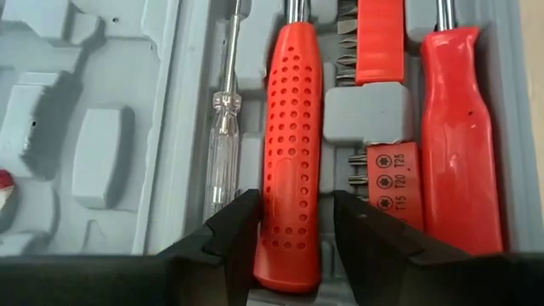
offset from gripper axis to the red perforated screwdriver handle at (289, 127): Left by 0.4 cm, up by 3.0 cm.
